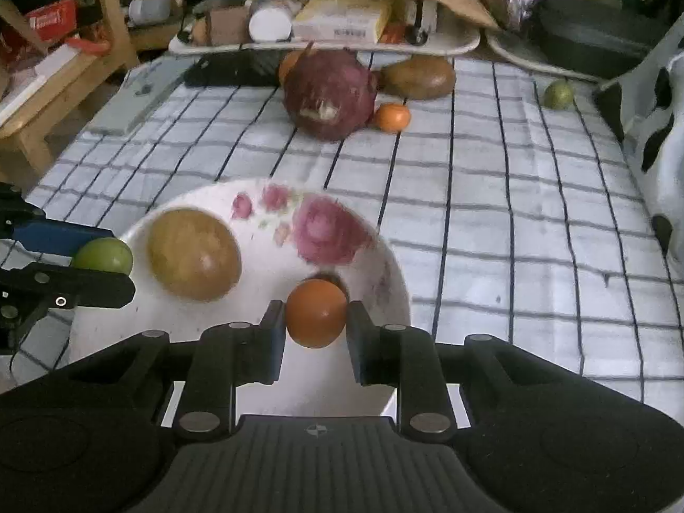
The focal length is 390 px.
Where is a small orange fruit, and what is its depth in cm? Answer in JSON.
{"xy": [392, 118], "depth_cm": 32.2}
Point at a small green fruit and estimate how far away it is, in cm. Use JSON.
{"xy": [109, 253], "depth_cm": 17.0}
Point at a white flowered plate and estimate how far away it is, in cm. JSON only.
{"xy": [293, 234], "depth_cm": 26.1}
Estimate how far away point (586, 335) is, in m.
0.190
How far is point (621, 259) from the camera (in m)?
0.219
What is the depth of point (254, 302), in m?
0.236
